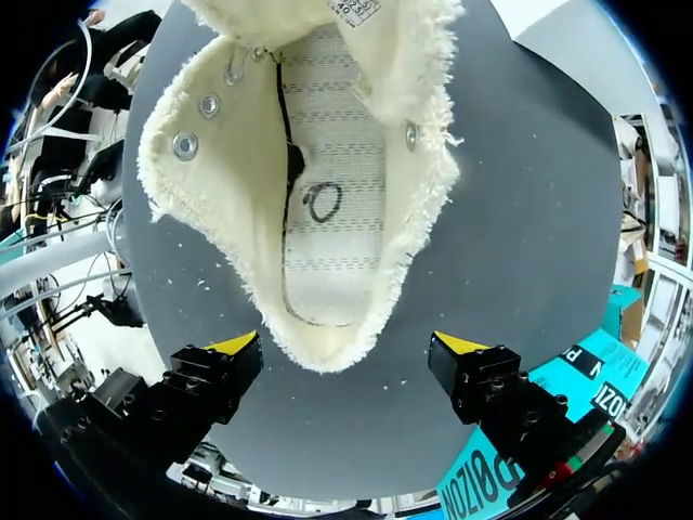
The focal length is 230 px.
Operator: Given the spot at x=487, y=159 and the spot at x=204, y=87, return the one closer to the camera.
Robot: The spot at x=204, y=87.
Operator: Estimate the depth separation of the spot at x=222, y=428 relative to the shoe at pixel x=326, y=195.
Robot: 2.9in.
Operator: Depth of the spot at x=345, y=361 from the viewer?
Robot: 4.8in.
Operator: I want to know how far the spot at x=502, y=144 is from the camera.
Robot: 5.4in.
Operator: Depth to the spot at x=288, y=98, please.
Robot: 4.8in.
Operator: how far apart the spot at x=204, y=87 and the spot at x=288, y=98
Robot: 3.4in.
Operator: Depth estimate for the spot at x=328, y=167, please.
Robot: 5.2in.
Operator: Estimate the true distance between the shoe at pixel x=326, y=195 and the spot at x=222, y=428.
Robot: 12.5in.
